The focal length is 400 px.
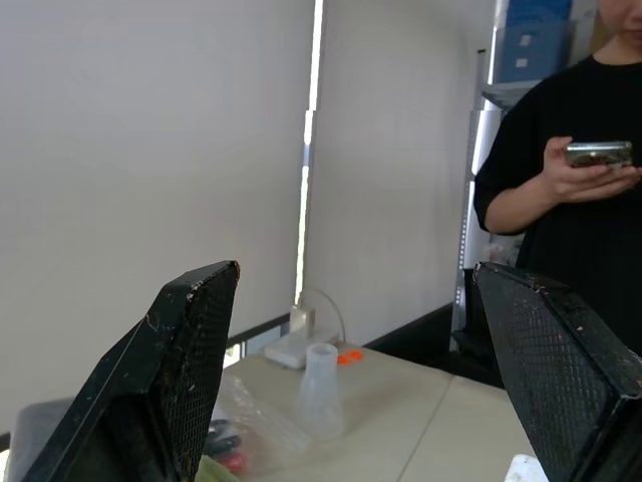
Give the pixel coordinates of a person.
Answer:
(573,201)

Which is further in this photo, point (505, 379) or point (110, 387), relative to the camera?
point (505, 379)

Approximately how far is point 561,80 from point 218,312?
100.0 cm

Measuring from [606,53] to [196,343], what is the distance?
1041mm

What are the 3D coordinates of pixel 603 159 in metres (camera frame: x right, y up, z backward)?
(0.414, 0.121, -0.572)

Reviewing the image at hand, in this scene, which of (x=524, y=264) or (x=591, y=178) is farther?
(x=524, y=264)

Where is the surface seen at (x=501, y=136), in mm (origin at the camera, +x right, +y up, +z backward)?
(406, 238, -884)

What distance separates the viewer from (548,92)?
846 millimetres

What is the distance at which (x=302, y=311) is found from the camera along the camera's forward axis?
89.2 cm

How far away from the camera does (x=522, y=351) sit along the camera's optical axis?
82mm

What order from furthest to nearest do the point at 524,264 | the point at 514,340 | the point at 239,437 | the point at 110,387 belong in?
the point at 524,264
the point at 239,437
the point at 514,340
the point at 110,387

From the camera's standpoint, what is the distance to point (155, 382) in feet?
0.199

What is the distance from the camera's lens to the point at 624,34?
2.545 ft

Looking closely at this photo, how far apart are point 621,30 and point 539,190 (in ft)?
1.185

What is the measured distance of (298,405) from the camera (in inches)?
23.57

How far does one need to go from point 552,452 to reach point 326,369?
0.552m

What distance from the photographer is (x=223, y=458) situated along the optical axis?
493mm

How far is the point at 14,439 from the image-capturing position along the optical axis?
1.486ft
